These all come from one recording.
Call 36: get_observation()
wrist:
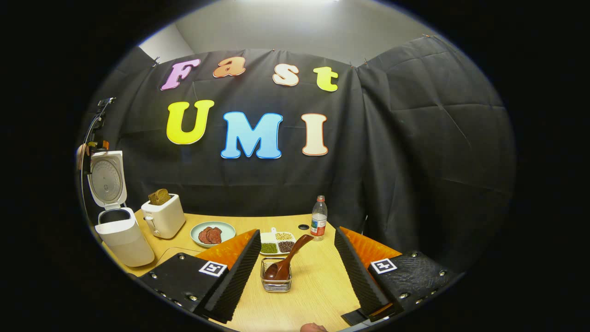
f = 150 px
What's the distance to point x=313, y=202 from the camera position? ~0.914 m
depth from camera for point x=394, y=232 ~0.611 m
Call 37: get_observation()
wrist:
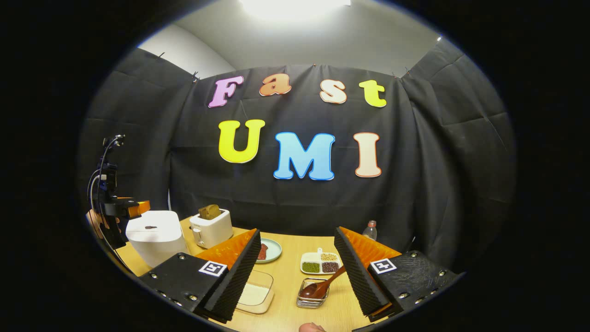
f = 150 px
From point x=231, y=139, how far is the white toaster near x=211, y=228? ~0.647 m
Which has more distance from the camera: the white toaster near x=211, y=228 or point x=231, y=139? point x=231, y=139
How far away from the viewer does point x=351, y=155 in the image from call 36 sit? ~0.890 m
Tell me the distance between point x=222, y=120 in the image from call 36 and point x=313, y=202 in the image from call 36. ~0.801 m
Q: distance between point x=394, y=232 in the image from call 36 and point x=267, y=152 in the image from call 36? ~0.901 m
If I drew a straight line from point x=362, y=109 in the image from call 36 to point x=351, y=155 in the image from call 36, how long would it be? ~0.405 m
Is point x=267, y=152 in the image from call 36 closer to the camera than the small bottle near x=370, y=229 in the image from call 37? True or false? false
